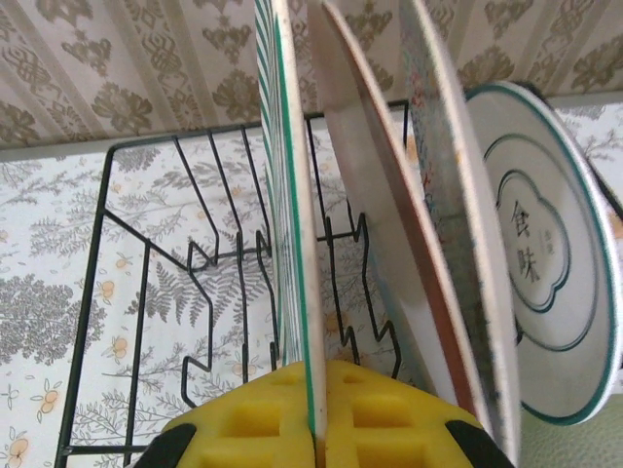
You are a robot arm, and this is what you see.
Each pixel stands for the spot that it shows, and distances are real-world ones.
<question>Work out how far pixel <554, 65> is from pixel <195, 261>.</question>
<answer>458 millimetres</answer>
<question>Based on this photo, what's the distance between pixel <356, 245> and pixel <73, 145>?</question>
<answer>371 millimetres</answer>
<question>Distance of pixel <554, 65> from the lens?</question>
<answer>439 millimetres</answer>
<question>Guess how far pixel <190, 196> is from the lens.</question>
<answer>399 millimetres</answer>
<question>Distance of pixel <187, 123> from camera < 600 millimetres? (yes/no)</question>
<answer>yes</answer>
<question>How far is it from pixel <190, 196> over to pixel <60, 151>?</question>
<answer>190 millimetres</answer>
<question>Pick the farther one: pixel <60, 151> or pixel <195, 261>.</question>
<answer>pixel <60, 151></answer>
